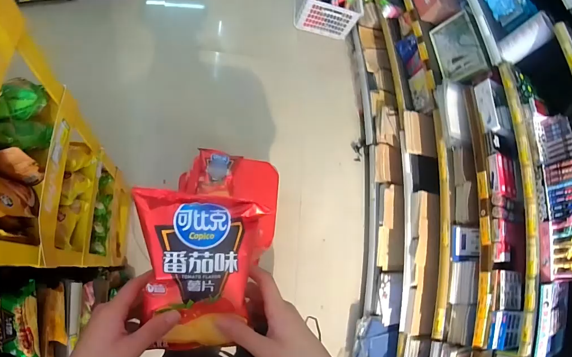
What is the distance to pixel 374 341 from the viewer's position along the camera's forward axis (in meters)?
1.421

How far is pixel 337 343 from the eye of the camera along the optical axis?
63.23 inches

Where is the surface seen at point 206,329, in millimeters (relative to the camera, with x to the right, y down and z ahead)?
(-77, 155, 321)

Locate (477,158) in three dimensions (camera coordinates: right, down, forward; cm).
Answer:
(68.2, -8.4, 108.3)

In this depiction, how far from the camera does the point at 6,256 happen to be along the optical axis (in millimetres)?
359

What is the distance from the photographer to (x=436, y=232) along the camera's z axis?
4.456 ft

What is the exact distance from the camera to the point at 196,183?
39.75 inches

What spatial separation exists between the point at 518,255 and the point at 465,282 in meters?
0.232

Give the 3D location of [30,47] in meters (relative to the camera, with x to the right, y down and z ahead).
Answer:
(-0.361, -0.209, 0.378)

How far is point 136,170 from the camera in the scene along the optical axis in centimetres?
153.4

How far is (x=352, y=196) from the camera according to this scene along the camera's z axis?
179.2 centimetres

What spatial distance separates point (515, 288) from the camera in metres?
0.925

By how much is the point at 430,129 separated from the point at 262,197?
891mm

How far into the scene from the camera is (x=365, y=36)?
1924 millimetres
